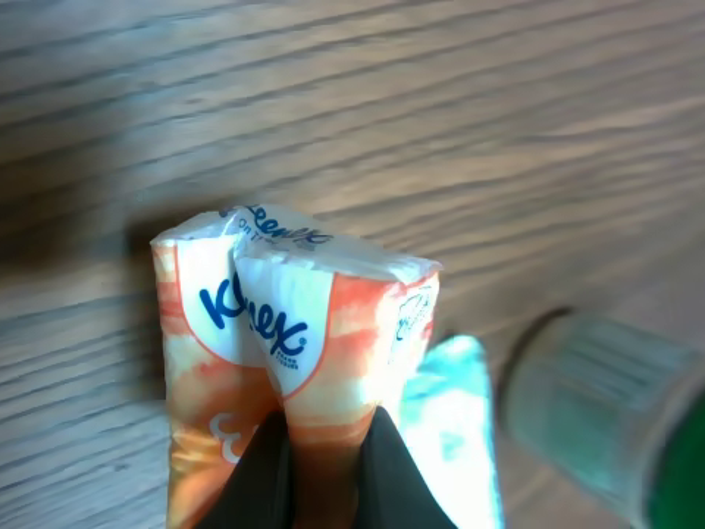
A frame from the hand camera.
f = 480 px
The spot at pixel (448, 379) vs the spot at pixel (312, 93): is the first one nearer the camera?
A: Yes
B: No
B
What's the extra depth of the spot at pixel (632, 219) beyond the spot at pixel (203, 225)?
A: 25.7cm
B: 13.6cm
B
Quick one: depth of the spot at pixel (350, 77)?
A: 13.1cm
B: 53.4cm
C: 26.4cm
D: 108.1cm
A
